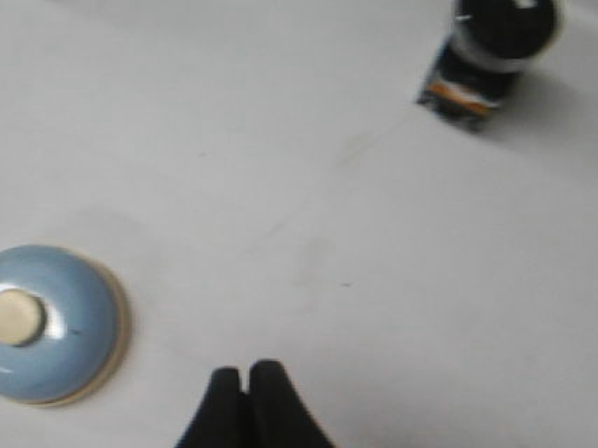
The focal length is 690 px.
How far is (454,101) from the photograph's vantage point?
0.28 meters

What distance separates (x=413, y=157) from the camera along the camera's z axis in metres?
0.30

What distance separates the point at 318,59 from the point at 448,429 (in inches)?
6.42

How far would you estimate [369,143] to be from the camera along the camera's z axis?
0.982ft

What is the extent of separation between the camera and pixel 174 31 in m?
0.30

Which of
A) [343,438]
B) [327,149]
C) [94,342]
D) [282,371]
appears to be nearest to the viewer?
[282,371]

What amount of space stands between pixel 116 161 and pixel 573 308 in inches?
7.77

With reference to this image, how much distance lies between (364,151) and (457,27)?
0.218 feet

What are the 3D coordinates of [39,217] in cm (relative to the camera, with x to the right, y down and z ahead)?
(-10.8, -0.3, 28.1)

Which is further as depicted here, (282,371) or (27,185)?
(27,185)

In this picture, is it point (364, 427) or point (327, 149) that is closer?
point (364, 427)

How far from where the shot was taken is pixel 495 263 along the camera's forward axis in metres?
0.29

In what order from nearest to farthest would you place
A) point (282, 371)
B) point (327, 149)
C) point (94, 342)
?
point (282, 371) < point (94, 342) < point (327, 149)

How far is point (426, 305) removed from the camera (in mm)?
286

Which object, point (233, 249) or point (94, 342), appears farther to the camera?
point (233, 249)

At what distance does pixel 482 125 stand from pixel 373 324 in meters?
0.10

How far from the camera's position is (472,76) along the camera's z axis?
0.863 ft

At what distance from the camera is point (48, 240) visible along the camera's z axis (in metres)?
0.28

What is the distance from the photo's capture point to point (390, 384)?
0.28 meters

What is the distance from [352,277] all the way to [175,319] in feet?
0.24

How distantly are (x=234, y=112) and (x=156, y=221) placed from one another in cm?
5.9

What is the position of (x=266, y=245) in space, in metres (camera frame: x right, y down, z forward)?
(-0.013, 0.009, 0.286)

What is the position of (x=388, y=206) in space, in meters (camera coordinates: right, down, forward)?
(0.037, -0.007, 0.294)
